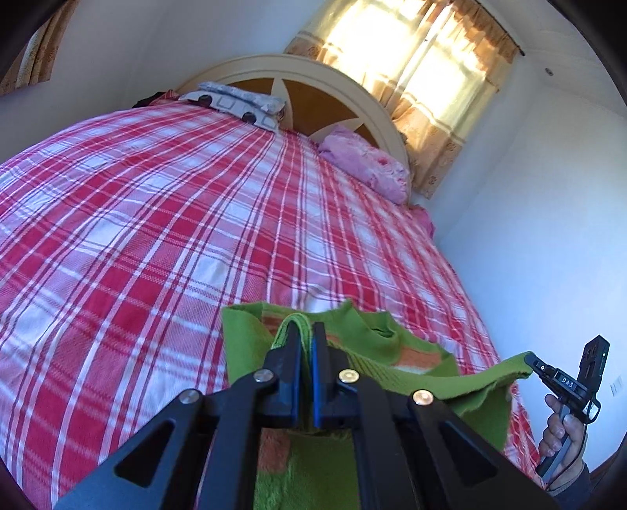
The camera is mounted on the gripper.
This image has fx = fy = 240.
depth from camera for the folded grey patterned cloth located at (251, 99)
102.1cm

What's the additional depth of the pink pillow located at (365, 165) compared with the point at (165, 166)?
76.4cm

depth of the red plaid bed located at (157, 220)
28.7cm

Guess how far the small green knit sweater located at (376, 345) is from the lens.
31.0cm

